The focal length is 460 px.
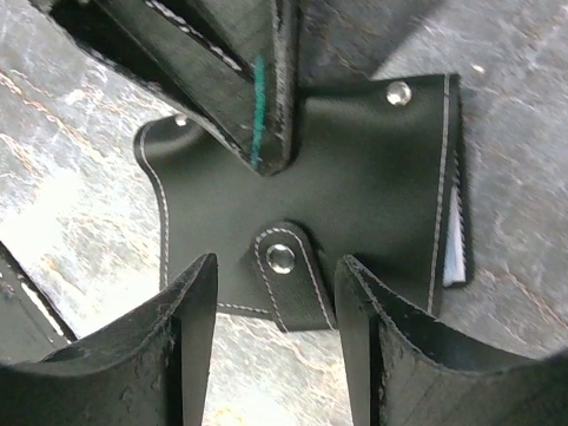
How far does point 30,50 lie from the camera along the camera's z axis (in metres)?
0.204

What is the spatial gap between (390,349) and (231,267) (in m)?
0.098

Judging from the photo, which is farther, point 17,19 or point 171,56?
point 17,19

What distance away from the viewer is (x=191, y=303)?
105 mm

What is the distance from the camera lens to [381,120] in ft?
0.447

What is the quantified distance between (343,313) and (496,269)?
0.187 feet

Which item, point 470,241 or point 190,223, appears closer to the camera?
point 470,241

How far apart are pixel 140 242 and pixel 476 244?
0.132 meters

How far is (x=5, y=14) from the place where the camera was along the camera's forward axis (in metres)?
0.206

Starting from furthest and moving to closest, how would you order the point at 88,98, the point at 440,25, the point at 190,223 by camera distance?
the point at 88,98 > the point at 190,223 > the point at 440,25

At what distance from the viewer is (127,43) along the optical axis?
0.404ft

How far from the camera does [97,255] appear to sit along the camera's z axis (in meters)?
0.206

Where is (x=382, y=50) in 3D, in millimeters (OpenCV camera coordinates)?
(33, -54, 153)

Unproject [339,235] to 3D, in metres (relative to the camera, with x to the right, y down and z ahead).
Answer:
(0.018, 0.007, 0.152)

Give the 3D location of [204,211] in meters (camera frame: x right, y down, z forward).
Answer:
(-0.029, 0.000, 0.168)

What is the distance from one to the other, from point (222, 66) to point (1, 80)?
0.145 m

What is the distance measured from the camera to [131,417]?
62mm

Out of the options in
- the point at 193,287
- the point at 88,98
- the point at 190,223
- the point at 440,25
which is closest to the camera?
the point at 193,287

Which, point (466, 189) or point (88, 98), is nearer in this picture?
point (466, 189)

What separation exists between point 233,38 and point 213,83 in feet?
0.050

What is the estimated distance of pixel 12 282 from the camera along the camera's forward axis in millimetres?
225

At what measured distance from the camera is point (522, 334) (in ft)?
0.490

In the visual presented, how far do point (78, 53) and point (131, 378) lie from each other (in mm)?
173
